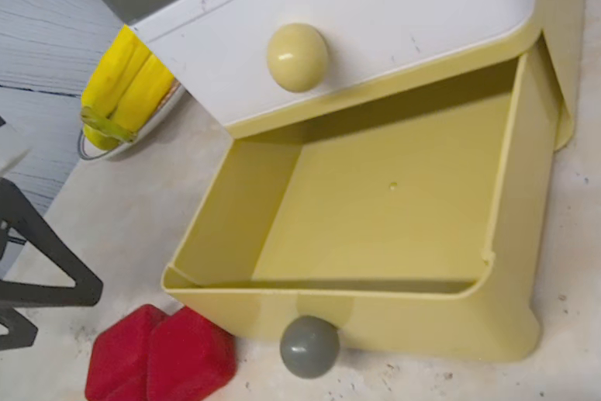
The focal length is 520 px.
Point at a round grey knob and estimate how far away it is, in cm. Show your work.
Location: (309, 338)
Edges: (295, 374), (322, 320)
Size in pixels = sqrt((322 - 295)^2 + (374 - 320)^2) = 60 px
True size: about 2.6 cm
Distance = focal length * true size / size in pixels = 520 * 2.6 / 60 = 22.5 cm
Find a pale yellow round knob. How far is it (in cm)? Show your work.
Location: (299, 47)
Edges: (267, 58), (328, 58)
Size in pixels = 328 - 267 = 61 px
True size: about 2.8 cm
Distance = focal length * true size / size in pixels = 520 * 2.8 / 61 = 23.9 cm
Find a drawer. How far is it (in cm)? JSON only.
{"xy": [371, 215], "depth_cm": 31.0}
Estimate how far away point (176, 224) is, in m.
0.442
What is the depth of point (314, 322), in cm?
24.3
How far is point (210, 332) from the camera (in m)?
0.308
